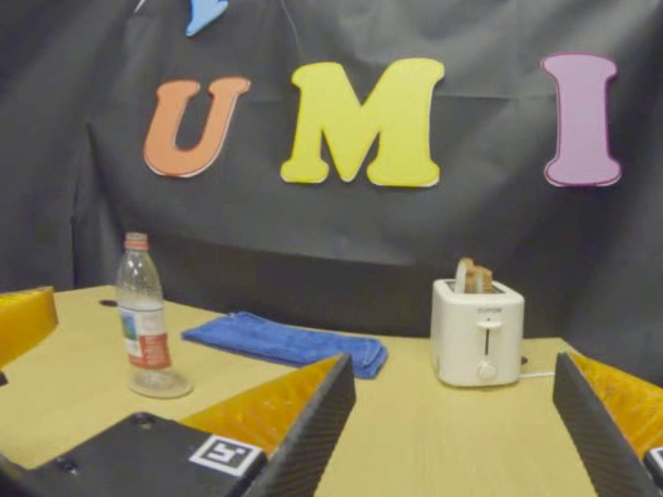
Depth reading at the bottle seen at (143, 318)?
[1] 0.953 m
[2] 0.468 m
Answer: [2] 0.468 m
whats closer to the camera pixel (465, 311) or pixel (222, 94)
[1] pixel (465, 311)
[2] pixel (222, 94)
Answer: [1] pixel (465, 311)
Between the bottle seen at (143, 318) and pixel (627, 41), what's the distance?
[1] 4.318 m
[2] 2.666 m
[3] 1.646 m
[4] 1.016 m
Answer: [4] 1.016 m
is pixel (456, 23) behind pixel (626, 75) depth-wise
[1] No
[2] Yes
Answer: [2] Yes
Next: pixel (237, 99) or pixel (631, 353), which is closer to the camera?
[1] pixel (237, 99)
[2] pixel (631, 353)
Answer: [2] pixel (631, 353)
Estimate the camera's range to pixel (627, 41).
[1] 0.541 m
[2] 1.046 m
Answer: [1] 0.541 m
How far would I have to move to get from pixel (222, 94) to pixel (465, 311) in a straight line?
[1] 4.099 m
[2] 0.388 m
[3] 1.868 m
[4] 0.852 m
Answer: [4] 0.852 m
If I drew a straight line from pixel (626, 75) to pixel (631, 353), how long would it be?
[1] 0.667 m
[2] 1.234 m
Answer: [1] 0.667 m
